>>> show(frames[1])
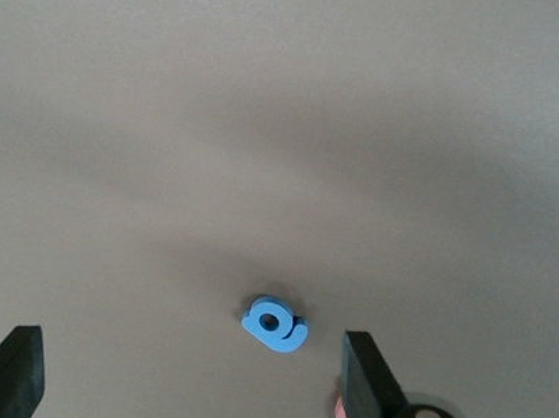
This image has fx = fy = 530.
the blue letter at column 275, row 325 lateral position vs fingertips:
0.037 m right
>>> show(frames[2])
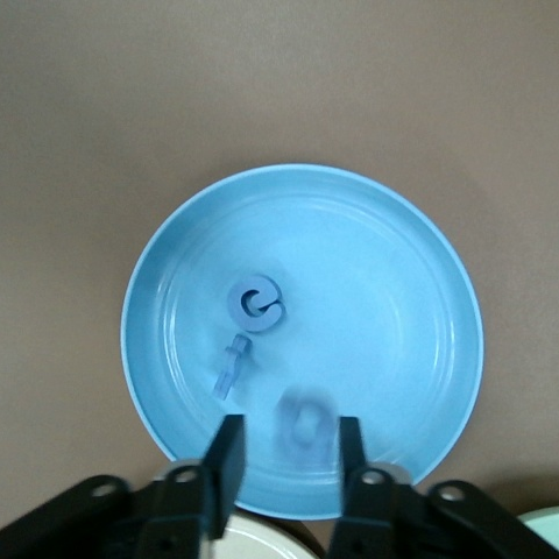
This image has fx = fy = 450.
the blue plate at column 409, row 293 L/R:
right
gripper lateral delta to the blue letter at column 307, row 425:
0.003 m right
